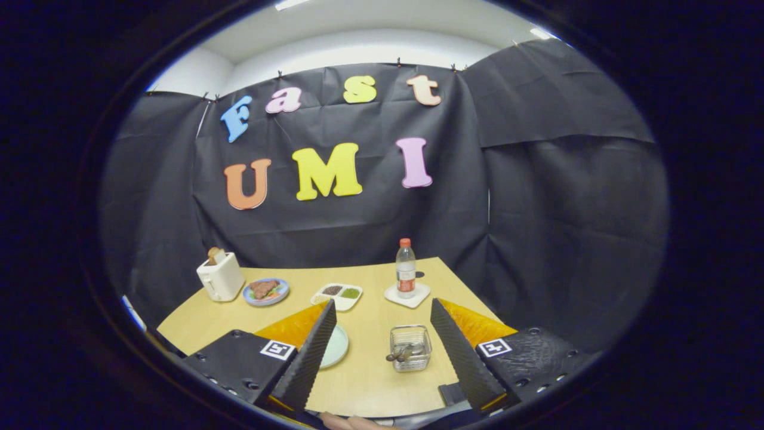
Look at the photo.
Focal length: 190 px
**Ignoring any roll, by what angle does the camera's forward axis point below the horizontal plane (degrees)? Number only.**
11

